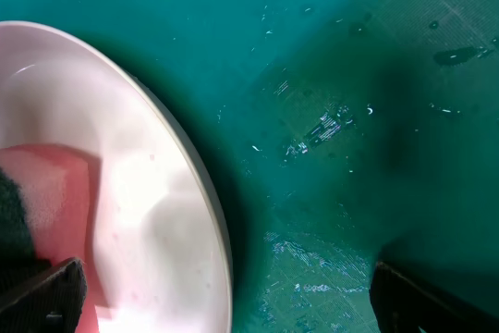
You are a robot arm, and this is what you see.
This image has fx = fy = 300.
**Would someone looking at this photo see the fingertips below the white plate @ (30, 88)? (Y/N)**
Y.

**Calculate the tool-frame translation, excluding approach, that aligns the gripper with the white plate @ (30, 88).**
Left 9.5 cm and up 4.6 cm.

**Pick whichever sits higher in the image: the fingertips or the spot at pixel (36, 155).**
The spot at pixel (36, 155).

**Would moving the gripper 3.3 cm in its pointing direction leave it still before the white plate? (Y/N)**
Y.

